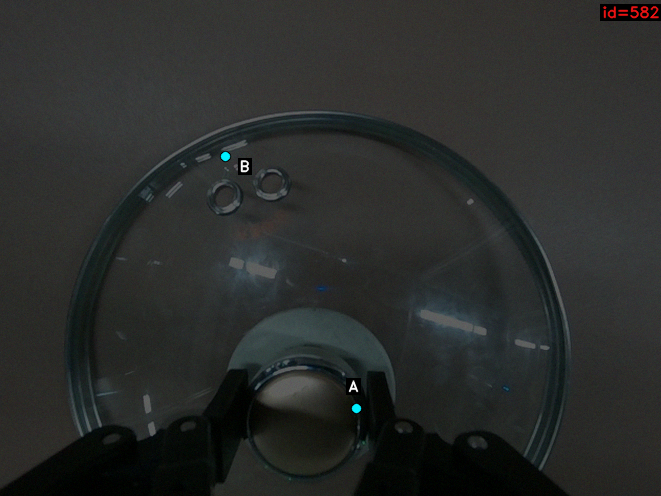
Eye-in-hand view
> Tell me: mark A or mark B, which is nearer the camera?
mark A
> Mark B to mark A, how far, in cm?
13.3
